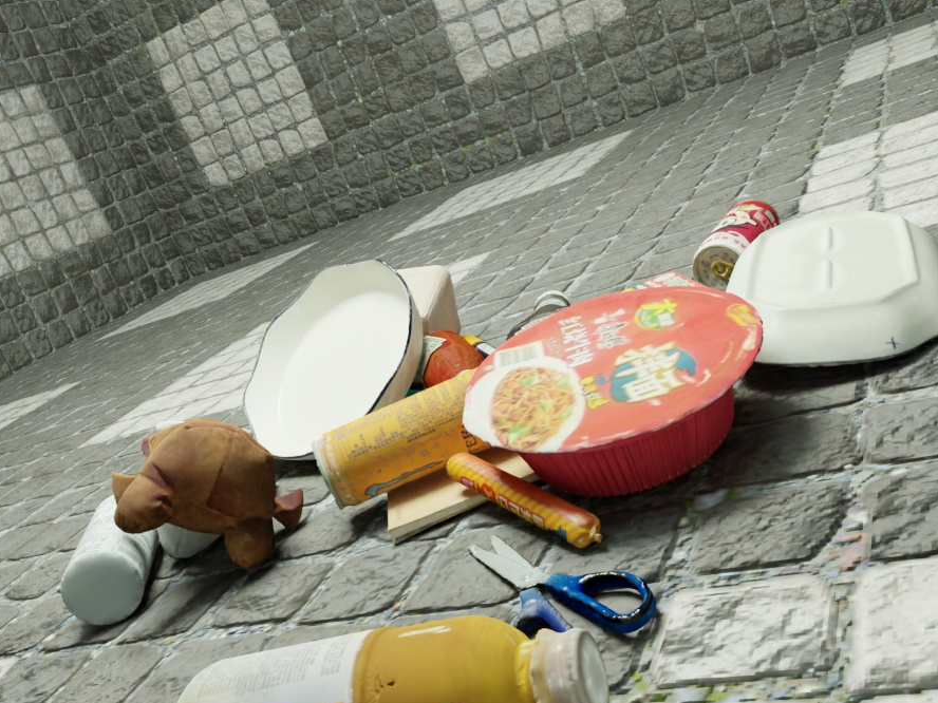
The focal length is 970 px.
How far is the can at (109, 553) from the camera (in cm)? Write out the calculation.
Endpoints: (115, 502), (65, 605)
Physical size ≈ 9.1 cm
Apparent size = √((115 − 65)² + (605 − 502)²) = 114 px
Distance from the camera = focal length × physical size / apparent size = 970 × 9.1 / 114 = 77.4 cm
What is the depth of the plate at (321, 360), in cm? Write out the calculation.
Endpoints: (244, 411), (413, 300)
Physical size ≈ 18.9 cm
Apparent size = √((413 − 244)² + (411 − 300)²) = 202 px
Distance from the camera = focal length × physical size / apparent size = 970 × 18.9 / 202 = 90.8 cm
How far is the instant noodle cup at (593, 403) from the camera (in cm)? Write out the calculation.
Endpoints: (464, 426), (763, 326)
Physical size ≈ 20.1 cm
Apparent size = √((763 − 464)² + (426 − 326)²) = 315 px
Distance from the camera = focal length × physical size / apparent size = 970 × 20.1 / 315 = 61.9 cm
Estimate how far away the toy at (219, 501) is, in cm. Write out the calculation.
Endpoints: (115, 474), (294, 529)
Physical size ≈ 14.7 cm
Apparent size = √((294 − 115)² + (529 − 474)²) = 187 px
Distance from the camera = focal length × physical size / apparent size = 970 × 14.7 / 187 = 76.3 cm
